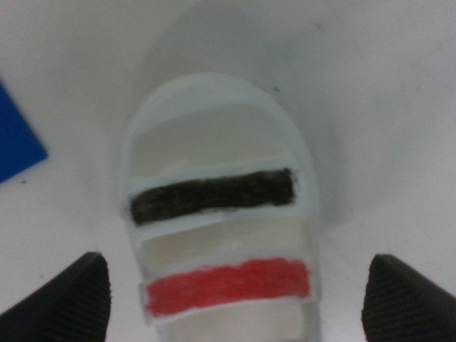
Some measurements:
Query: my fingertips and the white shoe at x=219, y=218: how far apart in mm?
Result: 21 mm
